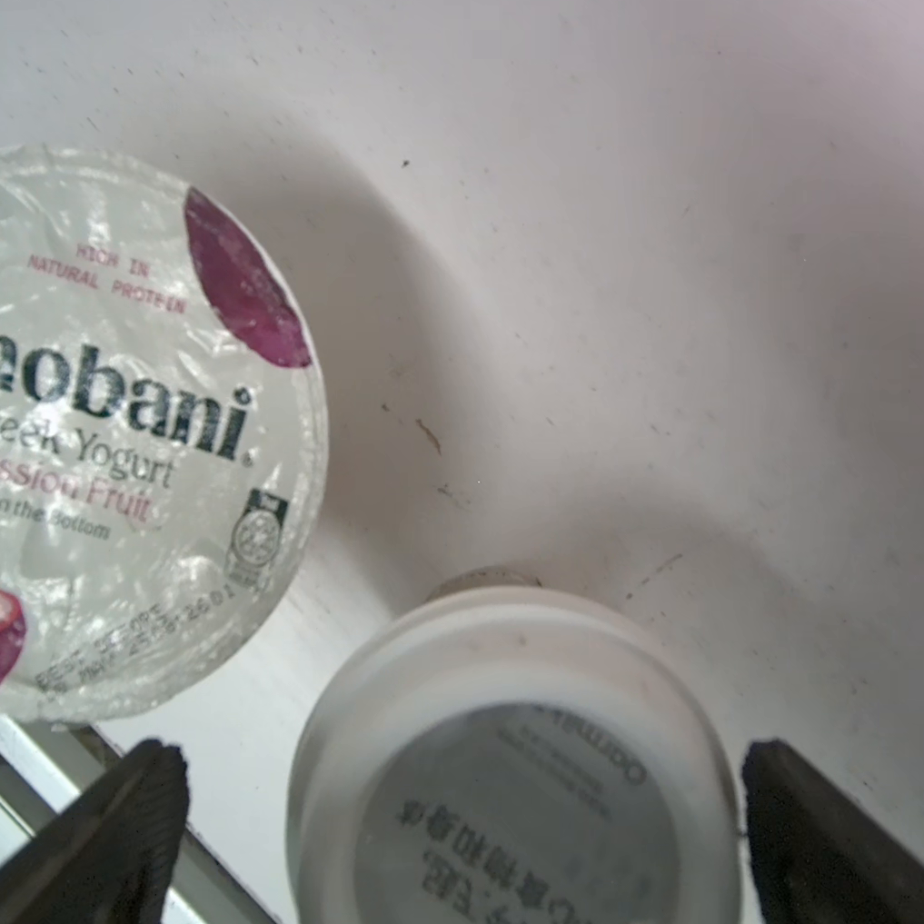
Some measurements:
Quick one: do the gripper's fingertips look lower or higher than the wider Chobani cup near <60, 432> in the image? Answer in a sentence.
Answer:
The gripper's fingertips are lower in the image.
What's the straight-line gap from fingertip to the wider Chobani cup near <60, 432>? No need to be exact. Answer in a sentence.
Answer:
Distance is 86 mm.
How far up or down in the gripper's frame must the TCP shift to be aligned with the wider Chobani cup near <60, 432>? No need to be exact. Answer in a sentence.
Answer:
You'd move 39 mm up.
